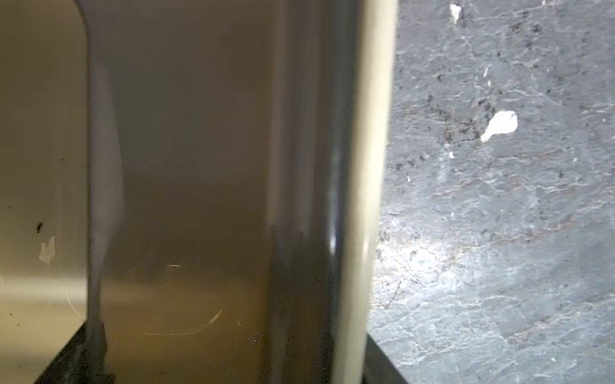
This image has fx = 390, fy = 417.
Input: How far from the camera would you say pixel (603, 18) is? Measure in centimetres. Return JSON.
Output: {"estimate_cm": 14.4}
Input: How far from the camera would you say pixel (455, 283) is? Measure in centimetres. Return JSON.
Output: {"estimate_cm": 15.8}
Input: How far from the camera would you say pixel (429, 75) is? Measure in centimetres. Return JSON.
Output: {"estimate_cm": 13.6}
